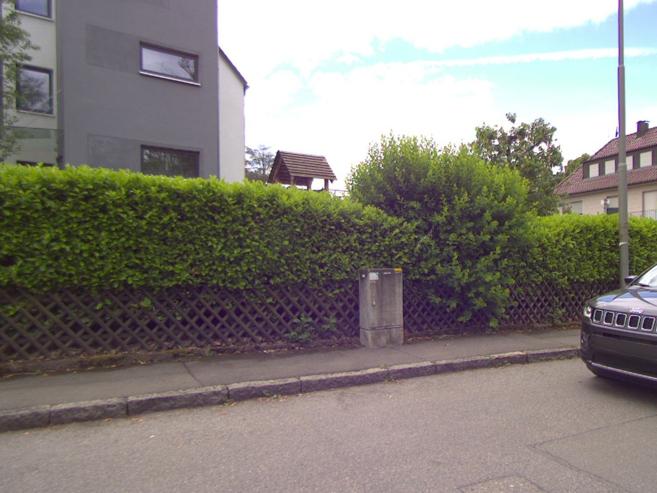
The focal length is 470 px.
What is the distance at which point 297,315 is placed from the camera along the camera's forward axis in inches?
295

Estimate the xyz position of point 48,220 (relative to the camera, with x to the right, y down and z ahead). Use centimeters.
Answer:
(-323, -29, 573)

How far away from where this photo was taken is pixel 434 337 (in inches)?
290

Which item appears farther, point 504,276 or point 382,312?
point 504,276

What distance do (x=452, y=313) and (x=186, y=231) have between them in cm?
455

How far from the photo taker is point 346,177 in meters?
8.83

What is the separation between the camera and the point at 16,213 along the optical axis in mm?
5587

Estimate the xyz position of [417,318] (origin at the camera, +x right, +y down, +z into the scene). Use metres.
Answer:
(1.49, 1.16, 7.69)

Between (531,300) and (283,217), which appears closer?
(283,217)

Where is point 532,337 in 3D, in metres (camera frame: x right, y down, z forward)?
(3.35, 1.43, 7.36)

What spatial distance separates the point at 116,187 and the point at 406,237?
4257 millimetres

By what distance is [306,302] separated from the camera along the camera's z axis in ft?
22.6

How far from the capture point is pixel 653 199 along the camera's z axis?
1115 inches

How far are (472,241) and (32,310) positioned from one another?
6.17 meters

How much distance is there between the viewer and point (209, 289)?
268 inches

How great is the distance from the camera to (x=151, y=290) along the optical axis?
618 cm

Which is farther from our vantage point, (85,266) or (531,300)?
(531,300)

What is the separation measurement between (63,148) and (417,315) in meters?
10.6

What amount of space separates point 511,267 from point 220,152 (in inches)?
510

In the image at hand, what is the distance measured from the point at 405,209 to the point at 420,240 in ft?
1.84

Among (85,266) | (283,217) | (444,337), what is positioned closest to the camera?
(85,266)

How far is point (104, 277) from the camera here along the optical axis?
19.5 ft

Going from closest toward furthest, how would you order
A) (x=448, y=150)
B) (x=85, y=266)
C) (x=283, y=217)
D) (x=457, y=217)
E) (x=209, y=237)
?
(x=85, y=266)
(x=209, y=237)
(x=283, y=217)
(x=457, y=217)
(x=448, y=150)
